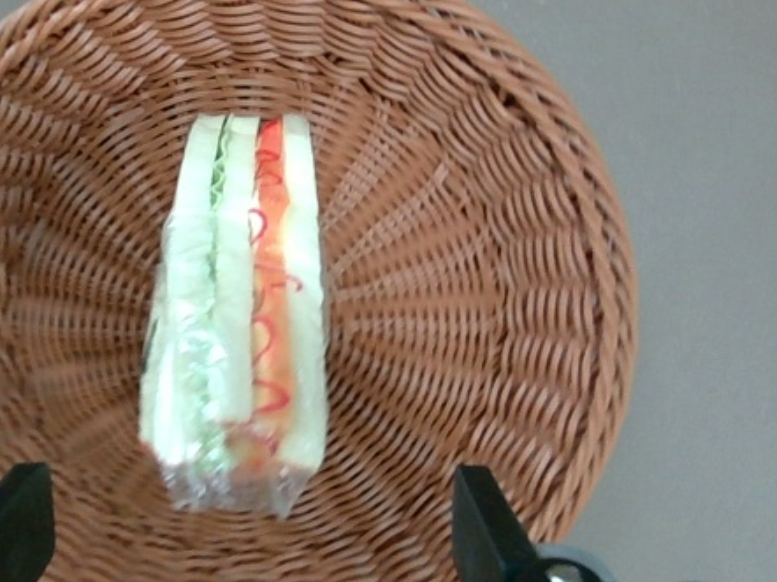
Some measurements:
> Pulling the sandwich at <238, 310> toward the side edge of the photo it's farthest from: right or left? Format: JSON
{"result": "right"}
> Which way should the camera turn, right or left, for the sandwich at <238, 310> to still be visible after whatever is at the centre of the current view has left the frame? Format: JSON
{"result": "left"}
